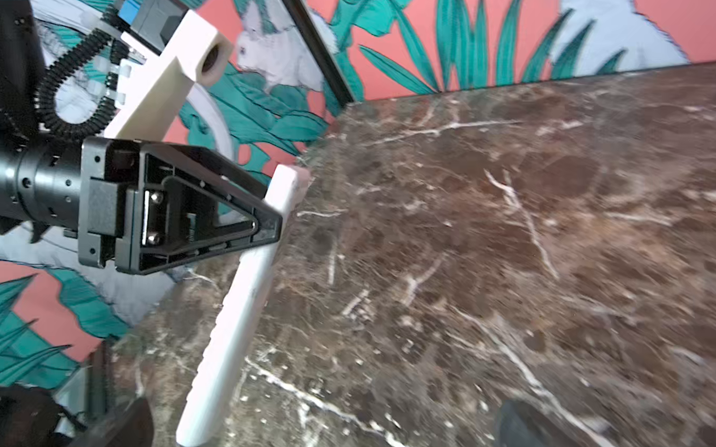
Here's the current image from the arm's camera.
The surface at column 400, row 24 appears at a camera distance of 65.1 cm.
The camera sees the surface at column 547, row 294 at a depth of 31.1 cm.
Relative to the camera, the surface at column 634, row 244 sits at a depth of 30.6 cm.
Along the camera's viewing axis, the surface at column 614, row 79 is 44.7 cm out.
